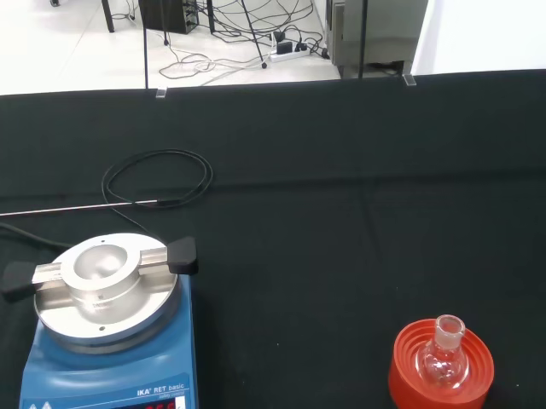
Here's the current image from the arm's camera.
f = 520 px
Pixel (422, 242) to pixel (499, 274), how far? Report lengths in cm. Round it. 10 cm
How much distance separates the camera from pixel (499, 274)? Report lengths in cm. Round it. 65 cm
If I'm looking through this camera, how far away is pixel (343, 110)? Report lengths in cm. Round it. 97 cm
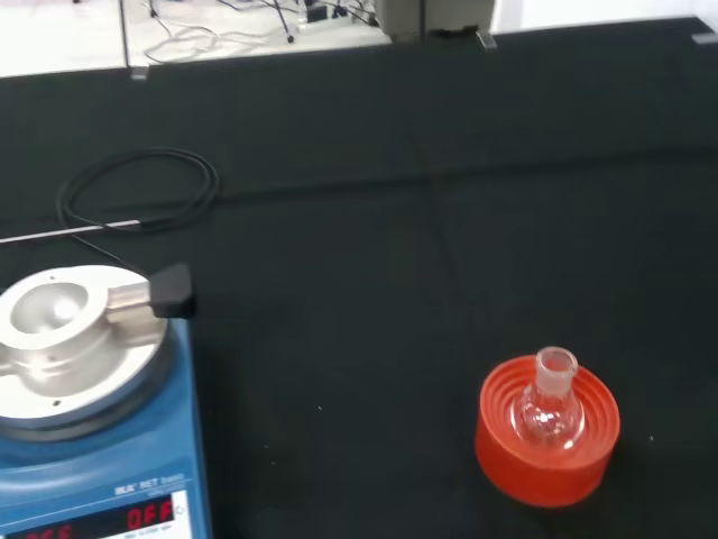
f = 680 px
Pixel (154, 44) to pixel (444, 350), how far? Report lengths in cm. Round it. 244 cm
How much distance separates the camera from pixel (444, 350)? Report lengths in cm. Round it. 58 cm
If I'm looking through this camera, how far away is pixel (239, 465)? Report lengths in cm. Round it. 51 cm
